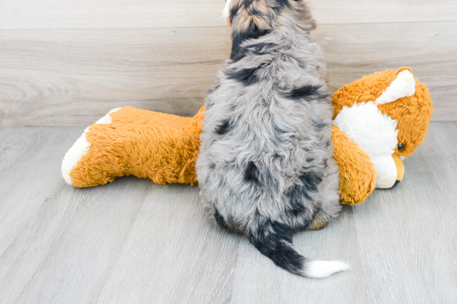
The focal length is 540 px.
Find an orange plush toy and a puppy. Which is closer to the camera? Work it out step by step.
Orange plush toy: pixel (175, 138), depth ≈ 81.2 cm
Puppy: pixel (270, 129), depth ≈ 69.0 cm
Depths: 69.0 < 81.2
Closer: puppy
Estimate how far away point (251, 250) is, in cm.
70.8
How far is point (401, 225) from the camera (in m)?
0.744
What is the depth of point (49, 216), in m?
0.782
